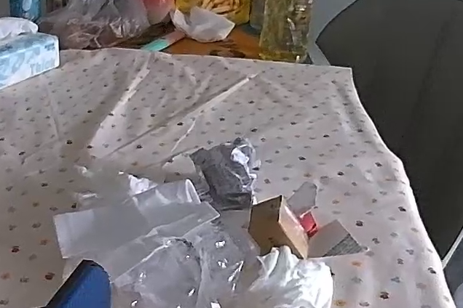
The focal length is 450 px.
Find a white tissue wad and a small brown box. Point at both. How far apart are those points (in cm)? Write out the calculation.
White tissue wad: pixel (290, 296), depth: about 27.1 cm
Small brown box: pixel (274, 224), depth: about 31.4 cm
Offset across the image: about 4.0 cm
Depth offset = 31.4 - 27.1 = 4.3 cm
Straight-line distance = sqrt(offset across the image^2 + depth offset^2) = sqrt(4.0^2 + 4.3^2) = 5.9 cm
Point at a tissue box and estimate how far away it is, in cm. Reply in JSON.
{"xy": [31, 54], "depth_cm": 58.6}
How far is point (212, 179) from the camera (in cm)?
38.2
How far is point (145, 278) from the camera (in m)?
0.28
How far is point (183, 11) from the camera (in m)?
0.93
